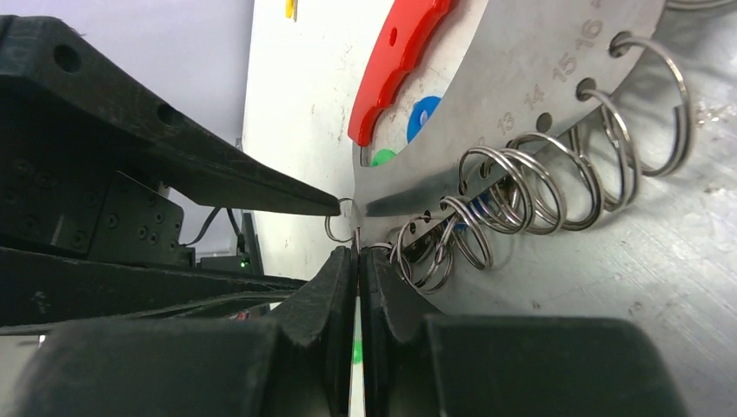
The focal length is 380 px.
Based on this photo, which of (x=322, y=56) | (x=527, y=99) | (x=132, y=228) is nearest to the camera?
(x=527, y=99)

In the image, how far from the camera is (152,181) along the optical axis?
6.29 inches

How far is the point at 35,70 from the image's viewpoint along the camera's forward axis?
101 mm

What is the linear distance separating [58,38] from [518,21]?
0.412ft

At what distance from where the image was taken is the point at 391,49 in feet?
0.464

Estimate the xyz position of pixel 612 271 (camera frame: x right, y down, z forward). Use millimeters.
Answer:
(50, 13, 76)

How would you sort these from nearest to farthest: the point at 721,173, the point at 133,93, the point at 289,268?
the point at 721,173 < the point at 133,93 < the point at 289,268

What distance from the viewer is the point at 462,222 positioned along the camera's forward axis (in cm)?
11.2

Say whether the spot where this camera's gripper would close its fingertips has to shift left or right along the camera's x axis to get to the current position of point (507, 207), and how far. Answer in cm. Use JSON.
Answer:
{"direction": "right", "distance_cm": 3.8}

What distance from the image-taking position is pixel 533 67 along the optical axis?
85 mm

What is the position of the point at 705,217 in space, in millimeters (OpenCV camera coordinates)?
(57, 2, 62)

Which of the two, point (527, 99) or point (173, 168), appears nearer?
point (527, 99)

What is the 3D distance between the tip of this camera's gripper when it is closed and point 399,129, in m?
0.054

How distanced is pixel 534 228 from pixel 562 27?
0.145ft

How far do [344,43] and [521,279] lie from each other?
0.551 ft

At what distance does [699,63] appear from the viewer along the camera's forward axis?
6.3 cm

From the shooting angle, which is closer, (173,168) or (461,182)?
(461,182)

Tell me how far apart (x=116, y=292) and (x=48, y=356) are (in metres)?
0.101

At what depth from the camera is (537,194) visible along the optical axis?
8.8 cm

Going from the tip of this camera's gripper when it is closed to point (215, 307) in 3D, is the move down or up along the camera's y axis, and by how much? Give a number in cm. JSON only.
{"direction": "down", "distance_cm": 2.2}

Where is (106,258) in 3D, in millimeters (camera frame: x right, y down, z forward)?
(-97, 19, 139)

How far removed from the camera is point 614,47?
0.069 metres

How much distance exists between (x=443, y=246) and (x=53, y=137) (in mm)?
128

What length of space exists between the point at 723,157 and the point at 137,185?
0.179 metres

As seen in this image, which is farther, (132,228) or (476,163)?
(132,228)

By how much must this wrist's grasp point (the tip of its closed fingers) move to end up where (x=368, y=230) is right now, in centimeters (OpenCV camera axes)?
(0.4, -0.9, 1.0)

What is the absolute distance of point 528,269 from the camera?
0.094 m
